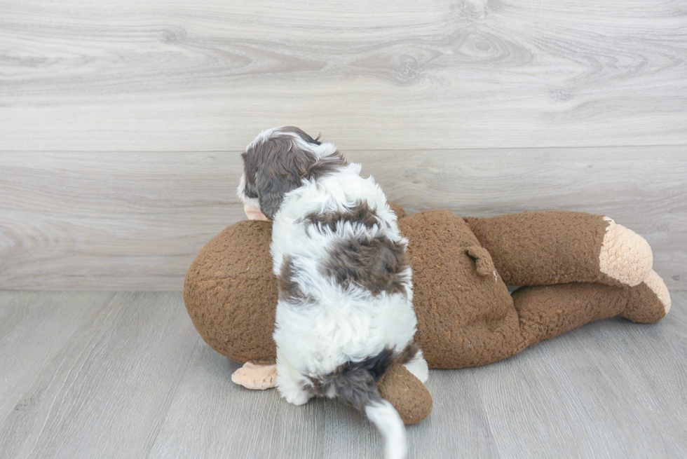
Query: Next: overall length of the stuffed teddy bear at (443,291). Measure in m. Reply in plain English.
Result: Physically, the stuffed teddy bear at (443,291) is about 0.560 metres in length.
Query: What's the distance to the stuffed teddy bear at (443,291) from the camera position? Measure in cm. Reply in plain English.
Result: From the lens, the stuffed teddy bear at (443,291) is about 76.4 centimetres away.
